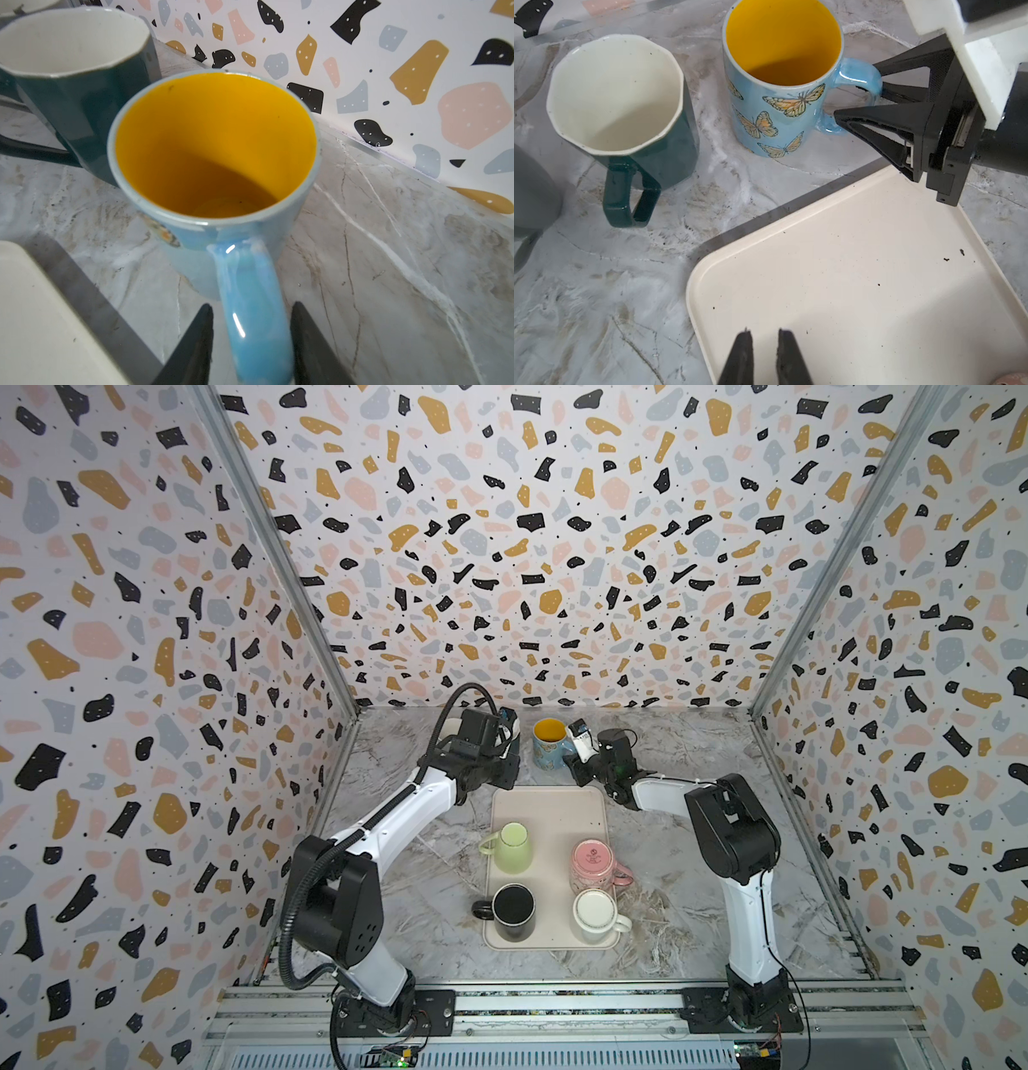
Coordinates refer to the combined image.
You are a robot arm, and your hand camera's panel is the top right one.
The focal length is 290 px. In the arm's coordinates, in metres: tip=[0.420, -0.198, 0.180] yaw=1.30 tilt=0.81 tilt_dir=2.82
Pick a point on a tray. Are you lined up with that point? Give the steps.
Tray: at (873, 272)
Spot straight below the gripper: (753, 317)
Gap right in the picture ≈ 0.113 m
Gap up in the picture ≈ 0.035 m
Picture right, in the arm's axes = (cos(yaw), sin(yaw)) = (cos(1.30), sin(1.30)) = (0.267, 0.964)
Picture up, in the arm's axes = (-sin(yaw), cos(yaw)) = (-0.964, 0.267)
Move = gap right × picture right + gap up × picture up = 0.113 × (0.267, 0.964) + 0.035 × (-0.964, 0.267) = (-0.004, 0.118) m
New position = tip + move = (0.420, -0.198) + (-0.004, 0.118) = (0.416, -0.080) m
Length of the move = √((-0.004)² + 0.118²) = 0.118 m
Lined up (within 0.02 m)? 0.118 ≥ 0.02, so no
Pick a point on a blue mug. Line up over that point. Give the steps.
Blue mug: at (775, 95)
Spot straight below the gripper: (753, 317)
Gap right in the picture ≈ 0.010 m
Gap up in the picture ≈ 0.136 m
Picture right, in the arm's axes = (cos(yaw), sin(yaw)) = (cos(1.30), sin(1.30)) = (0.267, 0.964)
Picture up, in the arm's axes = (-sin(yaw), cos(yaw)) = (-0.964, 0.267)
Move = gap right × picture right + gap up × picture up = 0.010 × (0.267, 0.964) + 0.136 × (-0.964, 0.267) = (-0.128, 0.046) m
New position = tip + move = (0.420, -0.198) + (-0.128, 0.046) = (0.292, -0.152) m
Length of the move = √((-0.128)² + 0.046²) = 0.136 m
Lined up to begin with (within 0.02 m)? 0.136 ≥ 0.02, so no
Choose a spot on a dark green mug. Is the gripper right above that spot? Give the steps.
Dark green mug: at (629, 108)
Spot straight below the gripper: (753, 317)
Gap right in the picture ≈ -0.106 m
Gap up in the picture ≈ 0.153 m
Picture right, in the arm's axes = (cos(yaw), sin(yaw)) = (cos(1.30), sin(1.30)) = (0.267, 0.964)
Picture up, in the arm's axes = (-sin(yaw), cos(yaw)) = (-0.964, 0.267)
Move = gap right × picture right + gap up × picture up = -0.106 × (0.267, 0.964) + 0.153 × (-0.964, 0.267) = (-0.176, -0.061) m
New position = tip + move = (0.420, -0.198) + (-0.176, -0.061) = (0.244, -0.259) m
Length of the move = √((-0.176)² + (-0.061)²) = 0.186 m
Lined up (within 0.02 m)? 0.186 ≥ 0.02, so no
